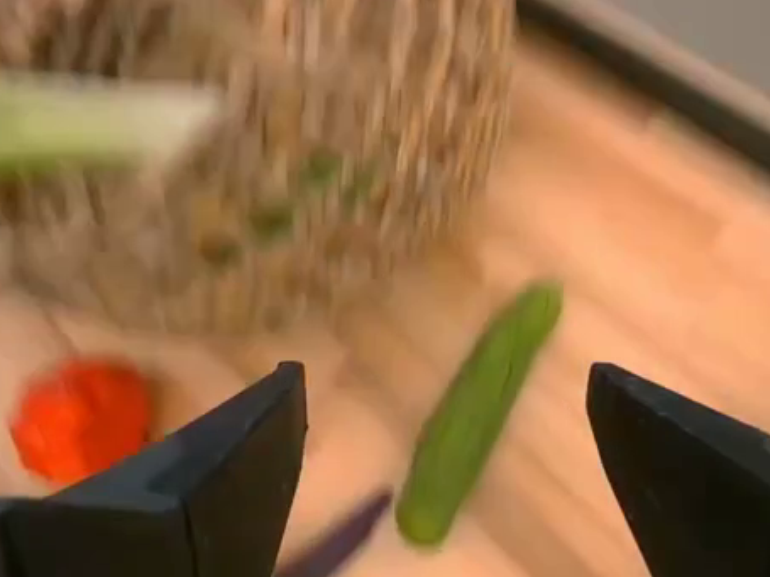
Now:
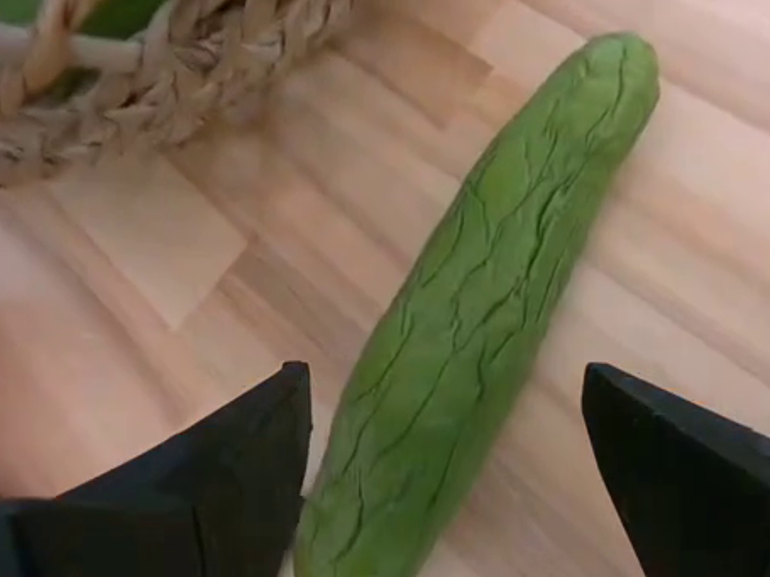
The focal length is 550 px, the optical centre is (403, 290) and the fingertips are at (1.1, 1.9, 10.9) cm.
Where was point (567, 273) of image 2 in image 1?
[518, 389]
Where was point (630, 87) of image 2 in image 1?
[551, 303]
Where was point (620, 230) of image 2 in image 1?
[543, 369]
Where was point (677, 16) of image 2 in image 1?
[577, 268]
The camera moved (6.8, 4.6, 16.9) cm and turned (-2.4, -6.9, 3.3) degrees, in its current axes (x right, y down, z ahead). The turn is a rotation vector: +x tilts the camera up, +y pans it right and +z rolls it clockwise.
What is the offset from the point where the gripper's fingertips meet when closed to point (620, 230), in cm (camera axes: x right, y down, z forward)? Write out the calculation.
Same point in image 1: (543, 369)
Lens distortion: small
Corrected for the turn = (543, 369) rotated by (2.4, 6.9, -3.3) degrees = (619, 338)
Disparity in y = 338 - 230 = 108 px
Pixels from centre = 338 - 290 = 48 px
Depth = (focal length * move down - pixels from centre * move ahead) / disparity = (550 * 4.6 - 48 * 16.9) / 108 = (2530 - 811.2) / 108 = 1718.8 / 108 = 15.9 cm
Right of the camera = (x - centre x) * depth / focal length = (620 - 403) * 15.9 / 550 = 6.3 cm
Down from the camera = (y - centre y) * depth / focal length = (230 - 290) * 15.9 / 550 = -1.7 cm
From the fingertips = (right, down, depth) - fingertips = (6.3, -1.7, 15.9) - (1.1, 1.9, 10.9) = (5.2, -3.6, 5.0) cm
Is that point where the fingertips would close? no
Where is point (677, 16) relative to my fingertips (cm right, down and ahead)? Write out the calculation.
Same point in image 1: (577, 268)
Lens distortion: small
Corrected for the turn = (577, 268) rotated by (2.4, 6.9, -3.3) degrees = (651, 231)
Disparity in y = 231 - 16 = 215 px
Pixels from centre = 231 - 290 = -59 px
Depth = (focal length * move down - pixels from centre * move ahead) / disparity = (550 * 4.6 - (-59) * 16.9) / 215 = (2530 - (-997.1)) / 215 = 3527.1 / 215 = 16.4 cm
Right of the camera ≈ 8.3 cm
Down from the camera ≈ -8.3 cm
From the fingertips = (right, down, depth) - fingertips = (8.3, -8.3, 16.4) - (1.1, 1.9, 10.9) = (7.2, -10.2, 5.5) cm
Is that point where the fingertips would close? no
